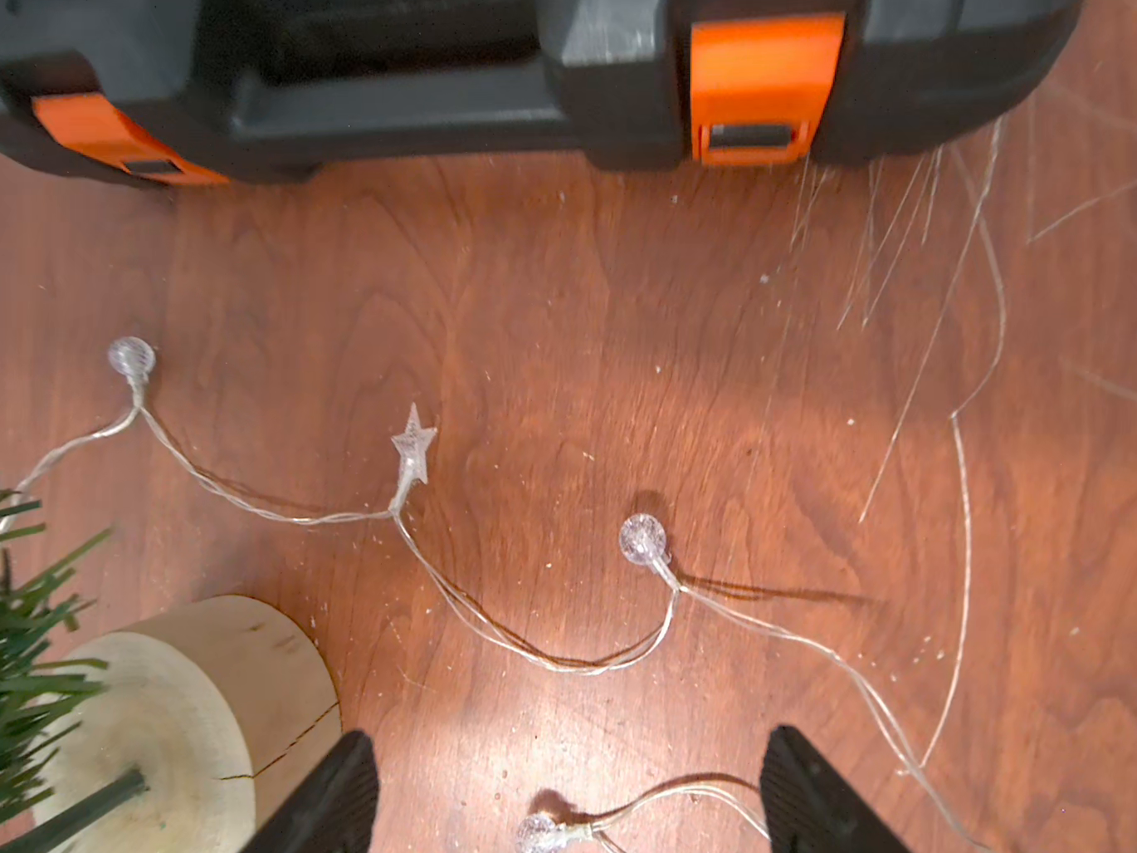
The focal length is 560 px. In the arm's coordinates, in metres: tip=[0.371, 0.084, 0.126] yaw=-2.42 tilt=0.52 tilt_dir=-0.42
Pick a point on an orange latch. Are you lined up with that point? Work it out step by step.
Orange latch: at (763, 65)
Spot straight below the gripper: (647, 595)
Offset right in the picture ≈ 0.035 m
Offset up in the picture ≈ 0.135 m
Picture right, in the arm's axes = (cos(yaw), sin(yaw)) = (cos(-2.42), sin(-2.42)) = (-0.751, -0.661)
Picture up, in the arm's axes = (-sin(yaw), cos(yaw)) = (0.661, -0.751)
Move = offset right × picture right + offset up × picture up = 0.035 × (-0.751, -0.661) + 0.135 × (0.661, -0.751) = (0.063, -0.125) m
Goal = tip + move = (0.371, 0.084) + (0.063, -0.125) = (0.434, -0.041) m
Distance to move = √(0.063² + (-0.125)²) = 0.140 m
Lined up (within 0.02 m)? 0.140 ≥ 0.02, so no
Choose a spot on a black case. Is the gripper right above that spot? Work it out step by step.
Black case: at (277, 65)
Spot straight below the gripper: (647, 595)
Offset right in the picture ≈ -0.124 m
Offset up in the picture ≈ 0.173 m
Picture right, in the arm's axes = (cos(yaw), sin(yaw)) = (cos(-2.42), sin(-2.42)) = (-0.751, -0.661)
Picture up, in the arm's axes = (-sin(yaw), cos(yaw)) = (0.661, -0.751)
Move = offset right × picture right + offset up × picture up = -0.124 × (-0.751, -0.661) + 0.173 × (0.661, -0.751) = (0.207, -0.048) m
Goal = tip + move = (0.371, 0.084) + (0.207, -0.048) = (0.578, 0.036) m
Distance to move = √(0.207² + (-0.048)²) = 0.212 m
Lined up (within 0.02 m)? 0.212 ≥ 0.02, so no
